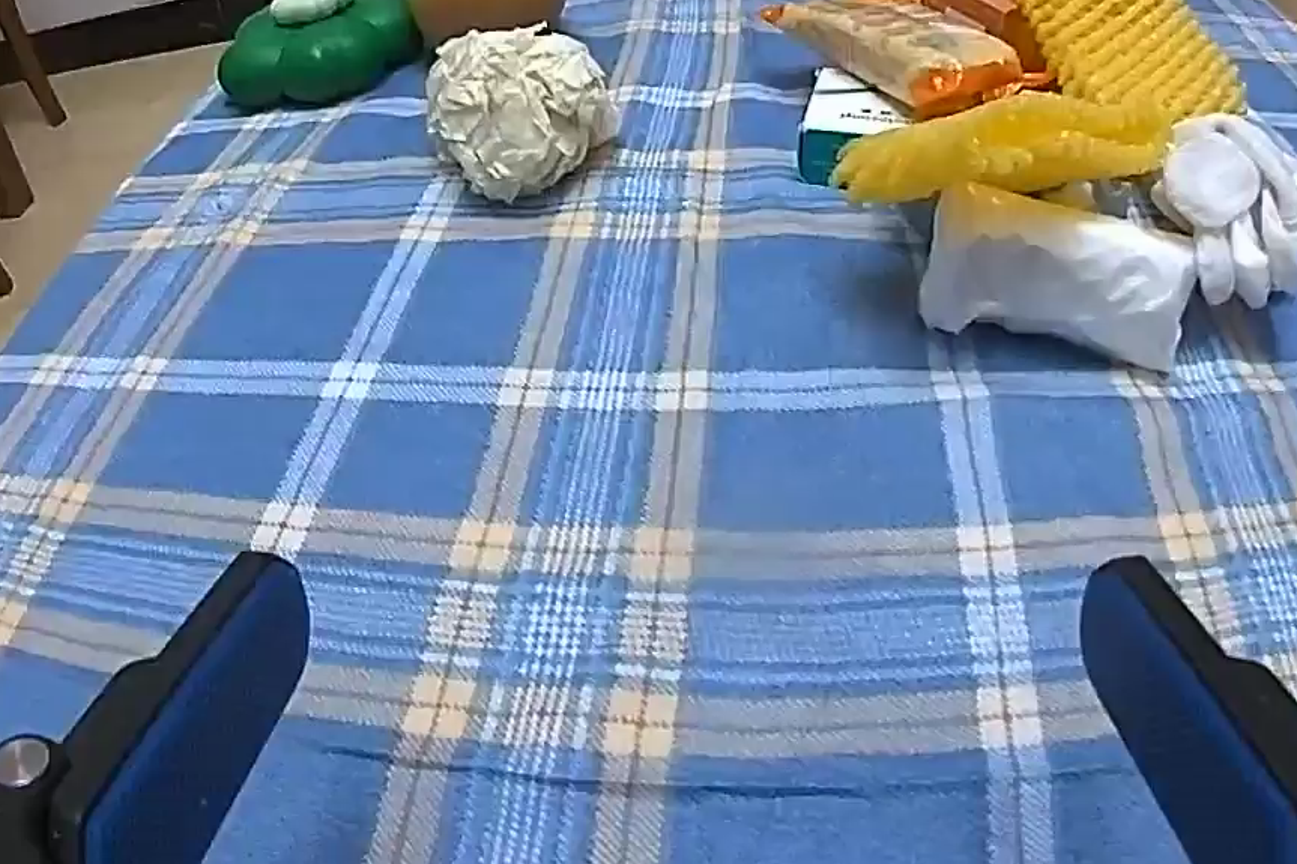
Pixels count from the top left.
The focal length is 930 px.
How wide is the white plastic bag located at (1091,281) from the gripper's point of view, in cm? 3.0 cm.
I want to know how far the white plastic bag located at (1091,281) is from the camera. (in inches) 8.1 in.
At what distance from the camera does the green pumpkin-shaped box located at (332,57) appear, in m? 0.346 m.
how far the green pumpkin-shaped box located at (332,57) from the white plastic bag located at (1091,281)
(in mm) 294 mm.
